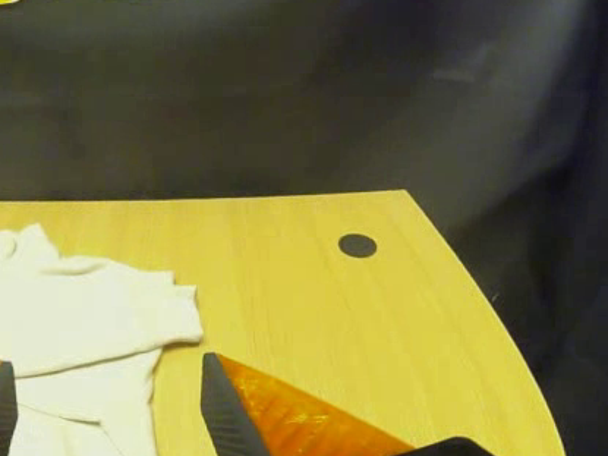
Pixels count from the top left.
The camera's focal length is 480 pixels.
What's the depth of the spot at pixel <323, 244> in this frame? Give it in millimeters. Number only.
639
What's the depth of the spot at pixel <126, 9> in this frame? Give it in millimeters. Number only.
525
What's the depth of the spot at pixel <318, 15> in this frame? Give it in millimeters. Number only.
594
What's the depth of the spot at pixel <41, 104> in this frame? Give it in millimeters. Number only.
576
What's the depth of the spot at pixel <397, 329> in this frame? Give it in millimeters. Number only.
514
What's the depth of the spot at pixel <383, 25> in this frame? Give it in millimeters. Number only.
626
